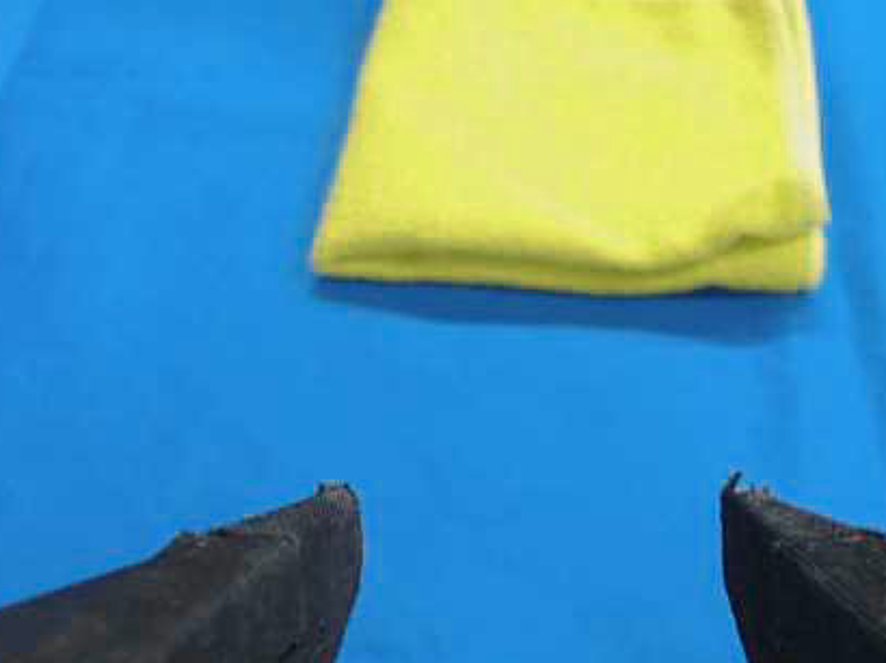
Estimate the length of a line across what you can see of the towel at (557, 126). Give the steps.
True span ≈ 14.4 cm
Edge pixels: (352, 115), (820, 141)
Span in pixels = sqrt((820 - 352)^2 + (141 - 115)^2) = 469 px
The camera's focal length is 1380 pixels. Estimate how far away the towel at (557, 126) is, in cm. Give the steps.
Depth = focal length * true span / span in pixels = 1380 * 14.4 / 469 = 42.4 cm
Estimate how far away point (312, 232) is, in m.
0.425
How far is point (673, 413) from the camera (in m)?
0.378
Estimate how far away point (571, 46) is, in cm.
44.2
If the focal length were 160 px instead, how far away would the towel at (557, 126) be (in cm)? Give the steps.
Depth = focal length * true span / span in pixels = 160 * 14.4 / 469 = 4.9 cm
